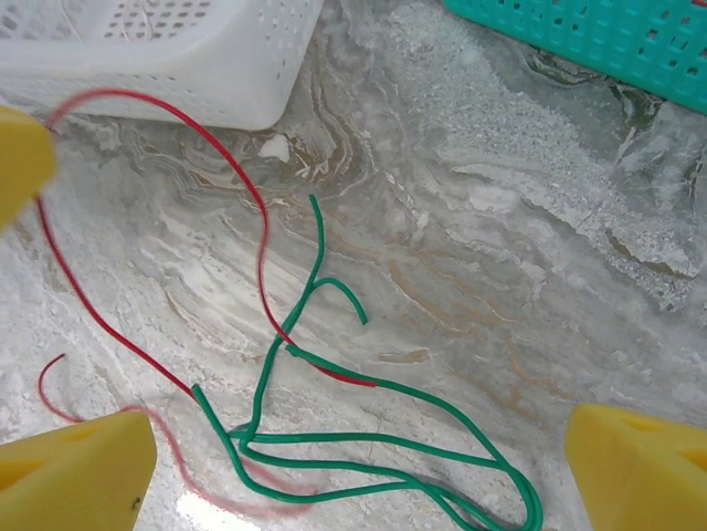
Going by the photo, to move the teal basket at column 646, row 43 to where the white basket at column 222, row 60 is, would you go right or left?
left

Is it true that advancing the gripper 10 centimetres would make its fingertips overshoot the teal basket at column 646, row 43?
no

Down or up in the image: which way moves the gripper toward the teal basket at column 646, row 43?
up

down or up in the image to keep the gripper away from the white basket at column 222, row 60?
down

